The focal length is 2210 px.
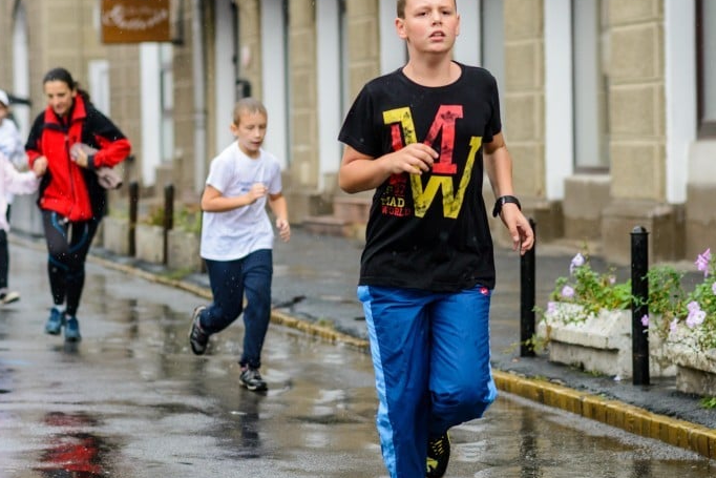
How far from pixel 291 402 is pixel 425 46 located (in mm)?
4868

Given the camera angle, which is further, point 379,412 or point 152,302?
point 152,302

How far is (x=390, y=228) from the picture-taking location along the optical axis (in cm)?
731

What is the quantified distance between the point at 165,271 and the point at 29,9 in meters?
25.5

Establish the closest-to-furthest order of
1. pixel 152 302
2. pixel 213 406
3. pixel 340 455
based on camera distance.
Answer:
pixel 340 455
pixel 213 406
pixel 152 302

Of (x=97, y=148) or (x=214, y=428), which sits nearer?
(x=214, y=428)

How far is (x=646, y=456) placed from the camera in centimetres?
974

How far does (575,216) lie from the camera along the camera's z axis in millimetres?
22183

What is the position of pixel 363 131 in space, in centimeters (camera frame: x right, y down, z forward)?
(2, -35, 726)

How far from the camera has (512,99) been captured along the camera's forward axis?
2349 cm

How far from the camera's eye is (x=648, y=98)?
1986cm

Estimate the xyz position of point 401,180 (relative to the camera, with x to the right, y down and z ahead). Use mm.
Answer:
(143, -192, 7233)

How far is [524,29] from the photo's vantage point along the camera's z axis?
23063 mm

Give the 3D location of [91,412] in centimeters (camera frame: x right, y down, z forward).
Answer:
(-136, 88, 1123)

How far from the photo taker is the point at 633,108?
20.2m

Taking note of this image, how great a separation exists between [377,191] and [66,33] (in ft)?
128

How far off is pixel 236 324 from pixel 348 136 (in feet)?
31.6

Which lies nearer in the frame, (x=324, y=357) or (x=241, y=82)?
(x=324, y=357)

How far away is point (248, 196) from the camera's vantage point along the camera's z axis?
12.5 meters

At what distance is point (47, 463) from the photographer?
9343 mm

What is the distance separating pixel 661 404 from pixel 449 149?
3.85m

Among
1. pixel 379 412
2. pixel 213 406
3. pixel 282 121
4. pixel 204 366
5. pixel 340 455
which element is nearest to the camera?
pixel 379 412

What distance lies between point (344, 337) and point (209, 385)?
2.83 metres
